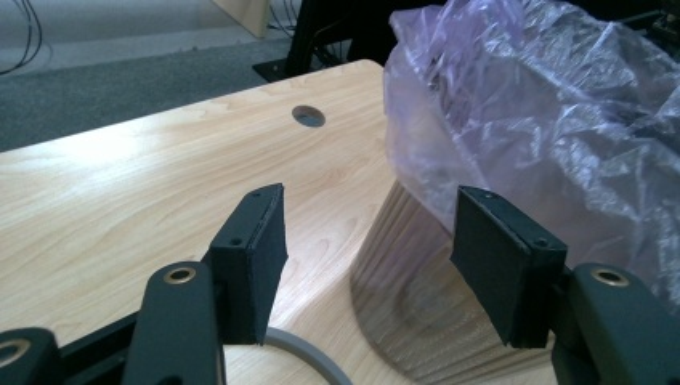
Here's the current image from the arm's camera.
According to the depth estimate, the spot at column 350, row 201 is 415 mm from the camera.
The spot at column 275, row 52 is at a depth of 1918 mm.
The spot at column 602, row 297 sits 62 mm from the camera.
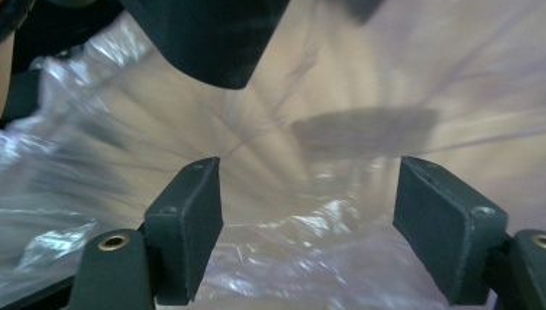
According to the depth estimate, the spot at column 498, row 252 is 69 mm from the camera.
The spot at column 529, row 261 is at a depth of 60 mm.
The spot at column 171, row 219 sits 74 mm from the camera.
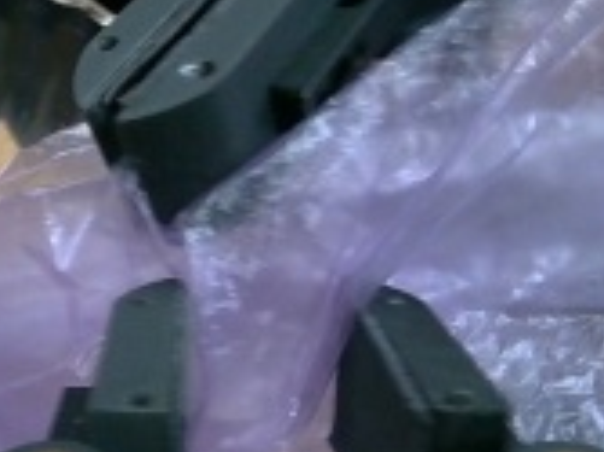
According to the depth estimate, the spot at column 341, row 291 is 104 mm from the camera.
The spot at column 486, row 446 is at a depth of 76 mm.
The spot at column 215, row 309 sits 102 mm from the camera.
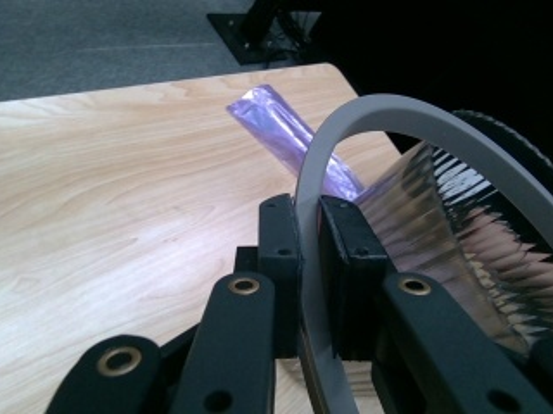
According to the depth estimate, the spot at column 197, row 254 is 403 mm from the camera.
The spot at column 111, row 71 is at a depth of 1299 mm.
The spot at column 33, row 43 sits 1201 mm from the camera.
